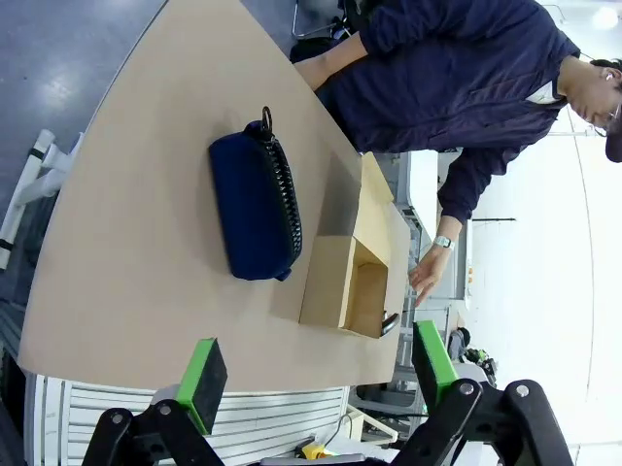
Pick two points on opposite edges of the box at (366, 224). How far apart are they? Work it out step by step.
Real size ~ 41.6 cm
Opposite edges: (347, 330), (377, 164)
Size in the image = sqrt((377 - 347)**2 + (330 - 164)**2) = 169 px
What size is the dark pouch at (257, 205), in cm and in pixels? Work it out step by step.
Real size ~ 20.2 cm
Opposite edges: (243, 131), (271, 277)
Size in the image = sqrt((271 - 243)**2 + (277 - 131)**2) = 149 px
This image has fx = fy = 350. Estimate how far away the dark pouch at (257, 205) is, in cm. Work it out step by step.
Depth = focal length * real size / size in the image = 350 * 20.2 / 149 = 47.4 cm
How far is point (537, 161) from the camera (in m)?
4.099
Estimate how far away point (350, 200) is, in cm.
86.3
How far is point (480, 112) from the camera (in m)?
0.772
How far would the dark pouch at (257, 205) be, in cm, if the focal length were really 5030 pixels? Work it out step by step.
Depth = focal length * real size / size in the image = 5030 * 20.2 / 149 = 681.9 cm
